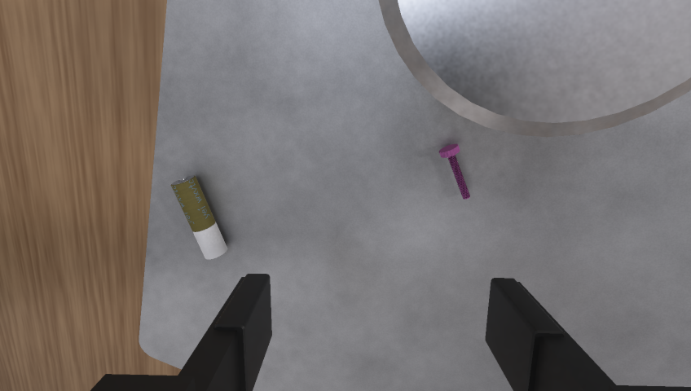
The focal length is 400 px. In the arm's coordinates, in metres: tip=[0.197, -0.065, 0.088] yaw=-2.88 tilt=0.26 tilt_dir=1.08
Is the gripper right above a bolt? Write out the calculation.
Bolt: at (455, 167)
Where the gripper would land: (398, 207)
Offset right in the picture ≈ 0.026 m
Offset up in the picture ≈ 0.028 m
Picture right, in the arm's axes = (cos(yaw), sin(yaw)) = (cos(-2.88), sin(-2.88)) = (-0.966, -0.259)
Picture up, in the arm's axes = (-sin(yaw), cos(yaw)) = (0.259, -0.966)
Move = offset right * picture right + offset up * picture up = 0.026 * (-0.966, -0.259) + 0.028 * (0.259, -0.966) = (-0.018, -0.034) m
New position = tip + move = (0.197, -0.065) + (-0.018, -0.034) = (0.179, -0.099) m
Distance to move = sqrt((-0.018)^2 + (-0.034)^2) = 0.038 m
Lined up (within 0.02 m)? 0.038 >= 0.02, so no
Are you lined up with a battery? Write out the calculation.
Battery: at (200, 217)
Where the gripper would land: (398, 207)
Offset right in the picture ≈ -0.114 m
Offset up in the picture ≈ -0.011 m
Picture right, in the arm's axes = (cos(yaw), sin(yaw)) = (cos(-2.88), sin(-2.88)) = (-0.966, -0.259)
Picture up, in the arm's axes = (-sin(yaw), cos(yaw)) = (0.259, -0.966)
Move = offset right * picture right + offset up * picture up = -0.114 * (-0.966, -0.259) + (-0.011) * (0.259, -0.966) = (0.107, 0.040) m
New position = tip + move = (0.197, -0.065) + (0.107, 0.040) = (0.304, -0.025) m
Distance to move = sqrt(0.107^2 + 0.040^2) = 0.114 m
Lined up (within 0.02 m)? 0.114 >= 0.02, so no
